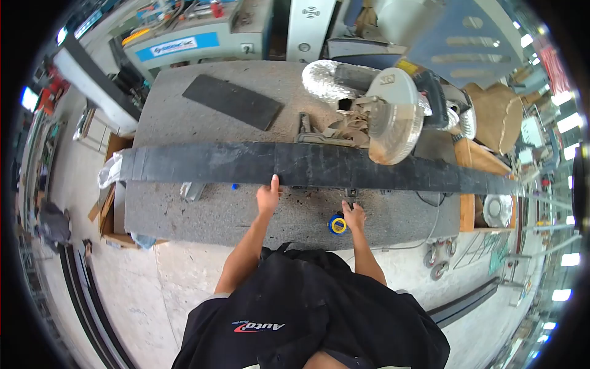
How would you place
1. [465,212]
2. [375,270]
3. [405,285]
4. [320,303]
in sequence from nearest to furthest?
1. [320,303]
2. [375,270]
3. [465,212]
4. [405,285]

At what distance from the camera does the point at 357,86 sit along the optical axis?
543 millimetres

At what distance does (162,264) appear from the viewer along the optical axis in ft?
4.136

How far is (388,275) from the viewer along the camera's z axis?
1.510 metres

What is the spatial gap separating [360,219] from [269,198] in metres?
0.327

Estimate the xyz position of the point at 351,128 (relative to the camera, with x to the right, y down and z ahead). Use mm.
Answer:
(207, -235, 697)

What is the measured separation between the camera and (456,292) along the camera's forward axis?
60.70 inches

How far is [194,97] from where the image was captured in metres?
0.720

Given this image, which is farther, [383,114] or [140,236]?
[140,236]

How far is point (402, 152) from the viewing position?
39.0 centimetres

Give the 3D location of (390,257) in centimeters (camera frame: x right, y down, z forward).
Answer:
(86.4, 64.9, 153.7)

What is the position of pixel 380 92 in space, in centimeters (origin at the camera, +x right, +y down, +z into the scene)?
(24.0, -27.8, 46.3)

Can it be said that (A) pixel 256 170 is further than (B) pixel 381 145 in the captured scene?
Yes

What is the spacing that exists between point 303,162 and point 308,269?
0.378 meters

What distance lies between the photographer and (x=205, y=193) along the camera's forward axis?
678 mm

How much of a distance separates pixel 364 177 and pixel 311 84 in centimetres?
43.7

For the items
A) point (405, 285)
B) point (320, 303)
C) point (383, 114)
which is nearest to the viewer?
point (320, 303)

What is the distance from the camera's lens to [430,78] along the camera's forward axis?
322 mm

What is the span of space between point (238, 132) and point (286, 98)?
0.865ft

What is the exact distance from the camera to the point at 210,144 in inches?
24.46

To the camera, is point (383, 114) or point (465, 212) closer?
point (383, 114)

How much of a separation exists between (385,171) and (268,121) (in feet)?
1.677

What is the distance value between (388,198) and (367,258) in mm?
364
